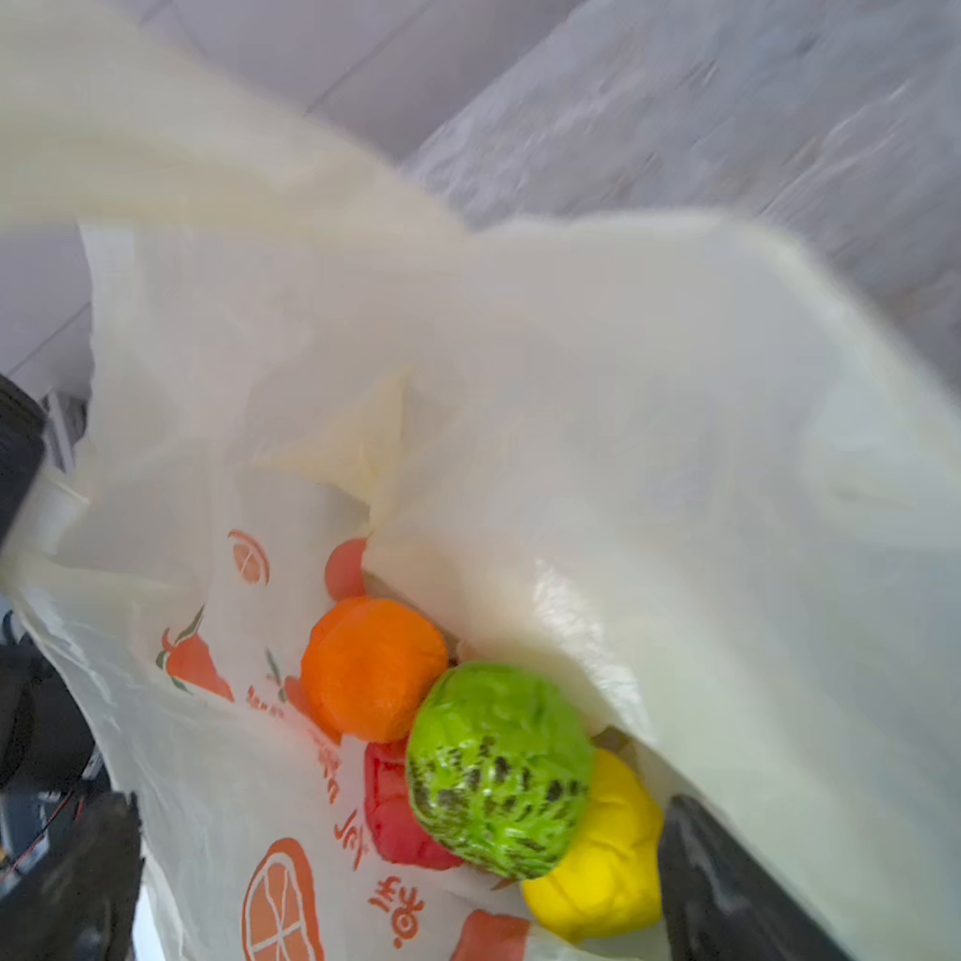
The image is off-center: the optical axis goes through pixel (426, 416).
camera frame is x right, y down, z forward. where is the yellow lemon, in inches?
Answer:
(2.6, 5.0, 8.5)
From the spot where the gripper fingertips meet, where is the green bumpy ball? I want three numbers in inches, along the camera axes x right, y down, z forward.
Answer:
(1.2, 1.8, 4.5)
